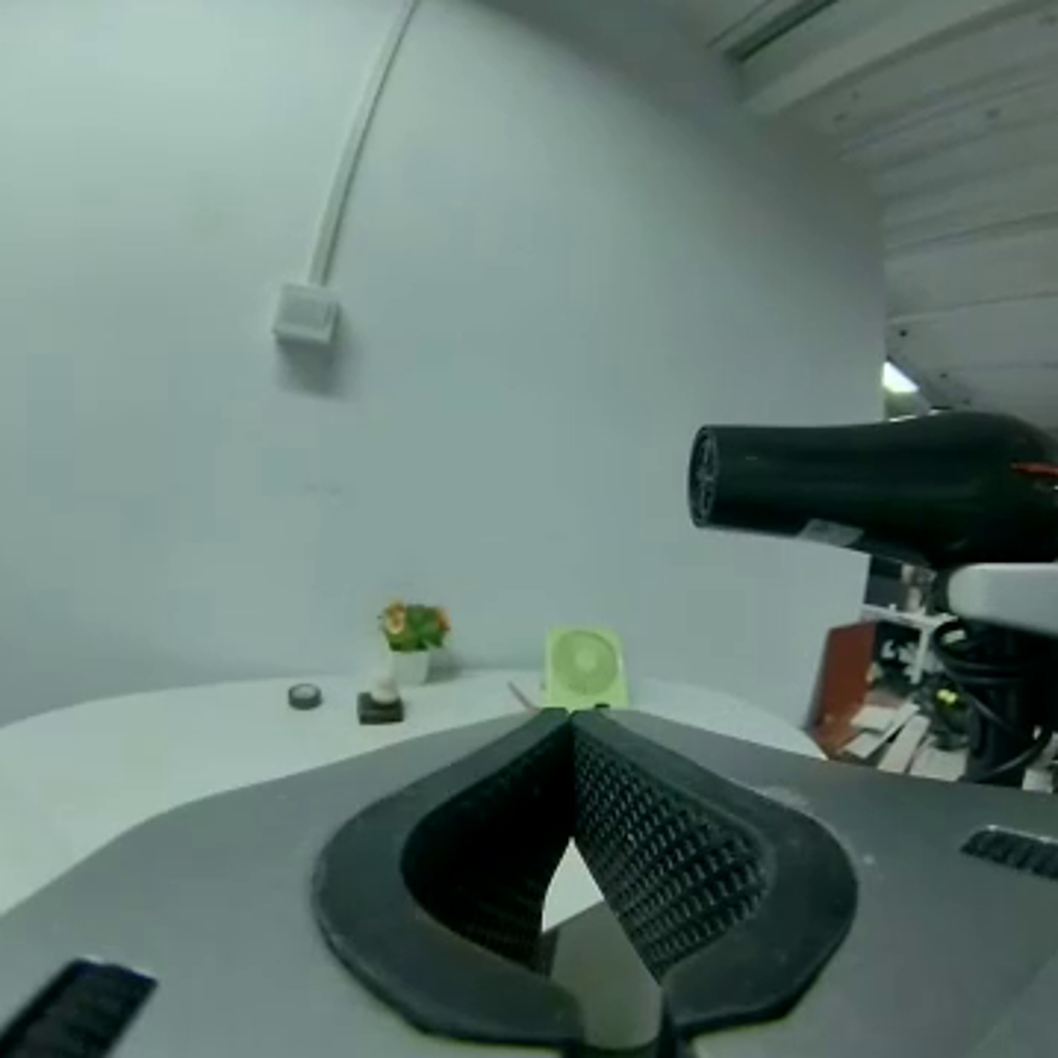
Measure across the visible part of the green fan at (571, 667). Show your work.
True span ≈ 13.2 cm
Edges: (543, 667), (623, 667)
Span in the image = 623 - 543 = 80 px
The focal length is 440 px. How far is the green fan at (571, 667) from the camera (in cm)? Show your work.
Depth = focal length * true span / span in the image = 440 * 13.2 / 80 = 72.6 cm
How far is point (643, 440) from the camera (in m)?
0.95
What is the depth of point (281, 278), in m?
0.60
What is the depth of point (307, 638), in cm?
66.3
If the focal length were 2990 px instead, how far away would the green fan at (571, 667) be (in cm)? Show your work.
Depth = focal length * true span / span in the image = 2990 * 13.2 / 80 = 493.4 cm
